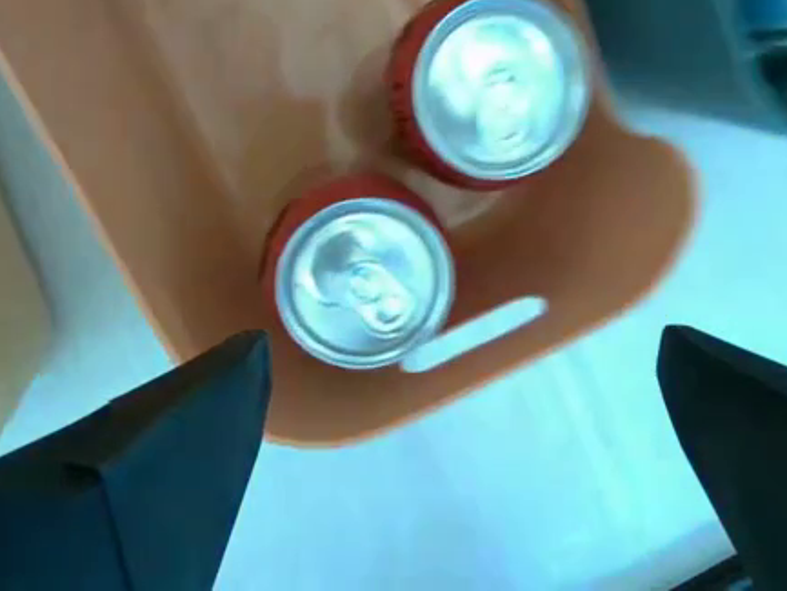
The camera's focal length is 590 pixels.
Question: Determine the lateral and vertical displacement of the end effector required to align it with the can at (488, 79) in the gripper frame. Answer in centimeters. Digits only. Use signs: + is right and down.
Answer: 0.9, -4.6

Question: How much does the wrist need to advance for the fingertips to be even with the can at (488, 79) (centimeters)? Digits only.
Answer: 8.3

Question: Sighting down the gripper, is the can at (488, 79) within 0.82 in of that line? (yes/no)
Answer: No.

